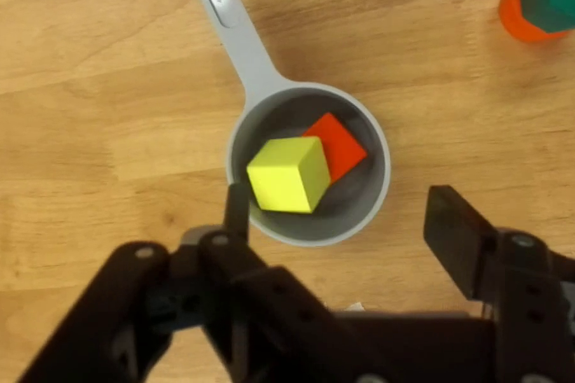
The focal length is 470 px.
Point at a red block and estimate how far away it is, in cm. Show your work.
Position in the image: (342, 149)
Opposite edges: (312, 124), (350, 170)
Span in the image = √((350 - 312)² + (170 - 124)²) = 60 px
Actual span ≈ 3.3 cm
Depth = focal length × actual span / span in the image = 470 × 3.3 / 60 = 25.9 cm
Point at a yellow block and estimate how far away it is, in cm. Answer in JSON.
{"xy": [282, 183], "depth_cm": 24.4}
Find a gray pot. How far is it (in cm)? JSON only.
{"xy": [352, 205], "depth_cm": 27.4}
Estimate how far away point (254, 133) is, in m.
0.271
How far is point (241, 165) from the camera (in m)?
0.263
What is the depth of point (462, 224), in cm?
14.0
